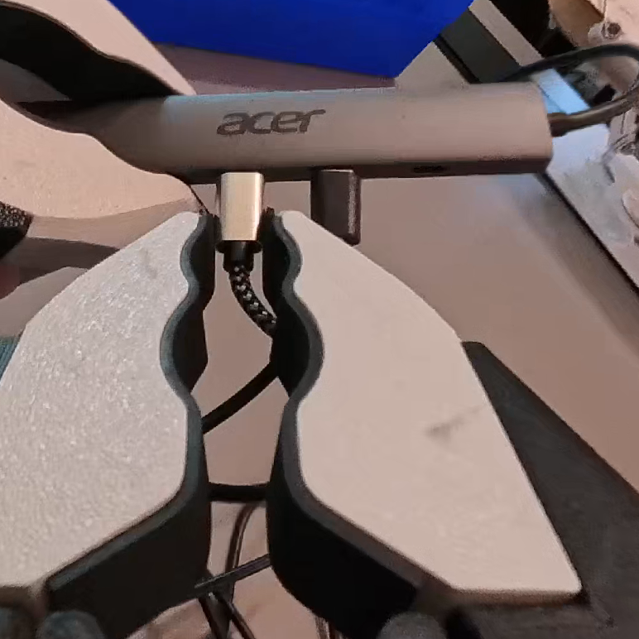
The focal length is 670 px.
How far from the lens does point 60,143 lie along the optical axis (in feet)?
0.40

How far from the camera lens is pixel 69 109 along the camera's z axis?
0.15 m

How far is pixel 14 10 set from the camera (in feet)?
0.41

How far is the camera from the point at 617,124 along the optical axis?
1.782 ft

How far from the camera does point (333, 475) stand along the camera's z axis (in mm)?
77

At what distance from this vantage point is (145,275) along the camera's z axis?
0.10 m
